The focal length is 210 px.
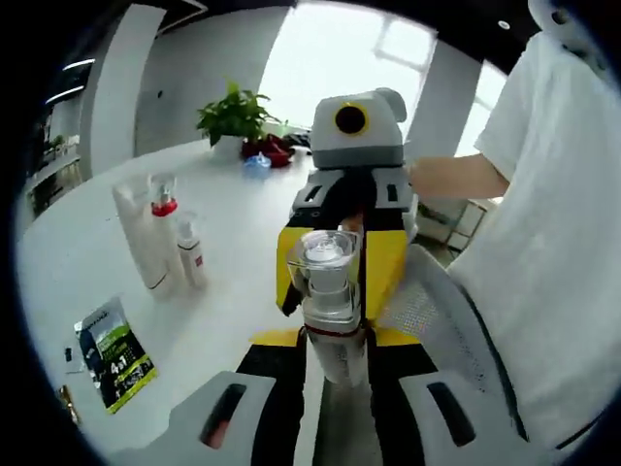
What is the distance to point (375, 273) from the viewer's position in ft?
0.297

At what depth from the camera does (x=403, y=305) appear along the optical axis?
0.230 metres

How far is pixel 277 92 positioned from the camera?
178.0 cm

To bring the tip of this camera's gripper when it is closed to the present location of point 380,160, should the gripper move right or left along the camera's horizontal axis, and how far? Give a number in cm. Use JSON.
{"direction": "right", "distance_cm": 4.2}

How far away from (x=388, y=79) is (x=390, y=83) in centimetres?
6.2

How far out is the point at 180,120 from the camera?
1.800m

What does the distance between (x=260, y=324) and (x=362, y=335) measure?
20.8 centimetres

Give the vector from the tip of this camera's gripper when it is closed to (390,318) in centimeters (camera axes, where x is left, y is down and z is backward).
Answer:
(-7.6, 4.8, -11.0)

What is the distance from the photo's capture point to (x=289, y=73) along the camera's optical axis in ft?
5.449

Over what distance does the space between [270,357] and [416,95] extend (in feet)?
8.185

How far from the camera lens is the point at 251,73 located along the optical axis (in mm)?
1622

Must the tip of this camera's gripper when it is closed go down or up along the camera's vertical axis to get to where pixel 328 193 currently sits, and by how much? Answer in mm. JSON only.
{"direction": "up", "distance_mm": 83}

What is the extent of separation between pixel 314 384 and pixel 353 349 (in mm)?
162

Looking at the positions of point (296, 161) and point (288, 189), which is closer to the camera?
point (288, 189)

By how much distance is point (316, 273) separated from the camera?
76 millimetres

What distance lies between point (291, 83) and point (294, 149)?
1.386 meters

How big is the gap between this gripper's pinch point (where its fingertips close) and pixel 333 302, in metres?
0.049

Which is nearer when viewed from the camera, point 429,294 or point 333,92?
point 429,294

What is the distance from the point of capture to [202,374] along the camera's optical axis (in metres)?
0.167

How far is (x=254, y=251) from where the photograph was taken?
0.382 metres

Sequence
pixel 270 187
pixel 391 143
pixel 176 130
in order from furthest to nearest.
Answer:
pixel 176 130 → pixel 270 187 → pixel 391 143

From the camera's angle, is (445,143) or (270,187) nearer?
(270,187)

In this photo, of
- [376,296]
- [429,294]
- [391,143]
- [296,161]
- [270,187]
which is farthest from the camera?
[296,161]

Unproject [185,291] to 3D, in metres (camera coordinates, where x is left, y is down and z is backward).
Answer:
(0.226, 0.082, -0.252)

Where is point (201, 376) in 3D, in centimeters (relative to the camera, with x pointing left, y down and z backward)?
(15.3, 16.1, -16.4)

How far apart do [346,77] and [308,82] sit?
41.9 centimetres

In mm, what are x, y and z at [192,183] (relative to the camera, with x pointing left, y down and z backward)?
(461, -183, -552)
